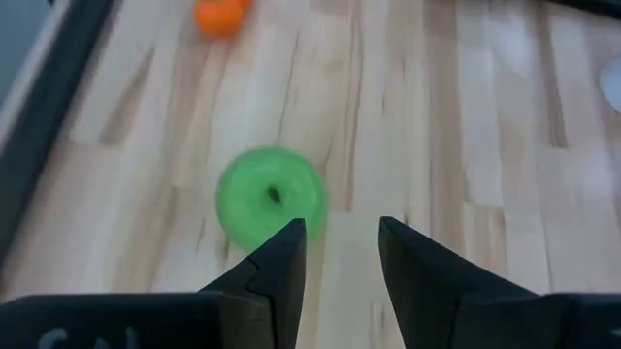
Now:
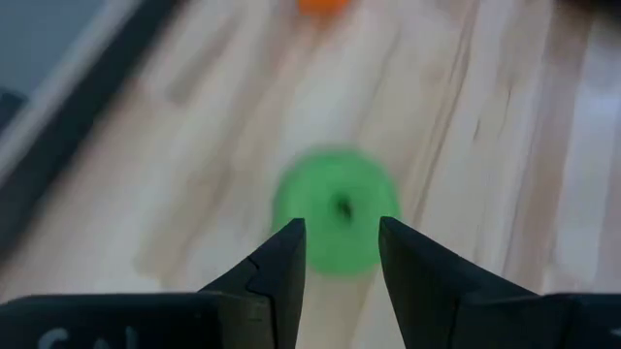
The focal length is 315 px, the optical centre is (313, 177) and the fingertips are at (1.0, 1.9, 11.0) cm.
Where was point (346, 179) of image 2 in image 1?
[278, 174]
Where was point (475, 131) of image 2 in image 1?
[382, 108]
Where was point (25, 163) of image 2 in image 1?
out of view
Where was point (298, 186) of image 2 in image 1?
[235, 188]
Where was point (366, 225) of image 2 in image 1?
[297, 211]
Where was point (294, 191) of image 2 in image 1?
[232, 192]
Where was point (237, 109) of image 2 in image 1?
[168, 134]
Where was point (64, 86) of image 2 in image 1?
out of view
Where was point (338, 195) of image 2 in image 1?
[271, 188]
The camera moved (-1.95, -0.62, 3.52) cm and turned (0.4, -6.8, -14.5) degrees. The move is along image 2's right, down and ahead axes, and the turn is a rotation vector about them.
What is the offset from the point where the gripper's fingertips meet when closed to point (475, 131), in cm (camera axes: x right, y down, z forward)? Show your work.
Match in image 1: (382, 108)
Lens distortion: small
Without the rotation = (382, 108) rotated by (-0.4, 6.8, 14.5) degrees = (438, 133)
Shift in x = 438 - 475 = -37 px
Pixels from centre = 438 - 313 = 125 px
Depth = (focal length · move right - pixels from centre · move ahead) / shift = (315 · (-1.95) - 125 · 3.52) / (-37) = (-614.25 - 440) / (-37) = -1054.25 / (-37) = 28.5 cm
Right of the camera ≈ 14.9 cm
Down from the camera ≈ -4.2 cm
From the fingertips = (right, down, depth) - fingertips = (14.9, -4.2, 28.5) - (1.0, 1.9, 11.0) = (13.9, -6.1, 17.5) cm
Would closing now pinch that exact spot? no
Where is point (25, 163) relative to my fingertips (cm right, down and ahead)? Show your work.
Match in image 1: out of view, so can't triangulate
Estimated depth ≈ 20.4 cm
Right of the camera ≈ -18.9 cm
Down from the camera ≈ -1.0 cm
From the fingertips = (right, down, depth) - fingertips = (-18.9, -1.0, 20.4) - (1.0, 1.9, 11.0) = (-19.9, -2.9, 9.4) cm
Would closing now pinch that exact spot? no
